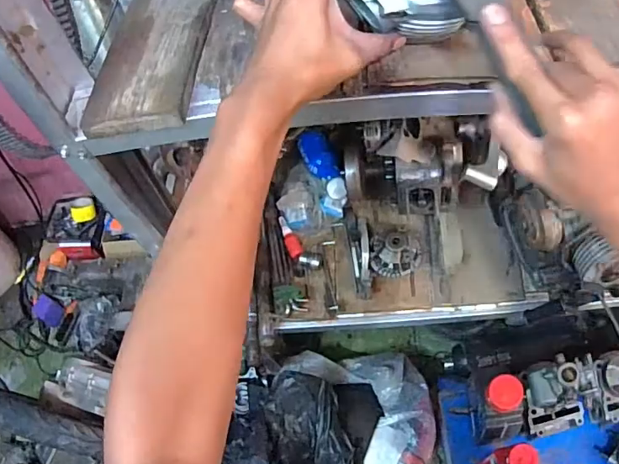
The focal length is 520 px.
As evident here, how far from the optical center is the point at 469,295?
0.908 meters

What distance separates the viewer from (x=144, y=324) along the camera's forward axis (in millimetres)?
301

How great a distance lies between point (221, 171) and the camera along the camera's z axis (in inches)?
12.97

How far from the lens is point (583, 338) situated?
1200mm

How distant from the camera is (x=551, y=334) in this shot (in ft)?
4.039

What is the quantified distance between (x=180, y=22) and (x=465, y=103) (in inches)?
11.52

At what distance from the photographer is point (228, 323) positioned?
0.323 metres

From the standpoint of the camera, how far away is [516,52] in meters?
0.276

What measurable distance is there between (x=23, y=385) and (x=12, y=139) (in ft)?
4.644

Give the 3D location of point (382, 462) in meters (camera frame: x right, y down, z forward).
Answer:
(0.157, 0.521, 1.085)

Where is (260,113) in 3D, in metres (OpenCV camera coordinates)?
(-0.034, -0.079, 0.340)

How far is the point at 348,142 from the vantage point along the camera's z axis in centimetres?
91.4

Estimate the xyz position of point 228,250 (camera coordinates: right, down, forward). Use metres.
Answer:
(-0.051, 0.011, 0.324)

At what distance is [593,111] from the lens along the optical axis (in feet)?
0.814

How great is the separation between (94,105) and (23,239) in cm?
159.0
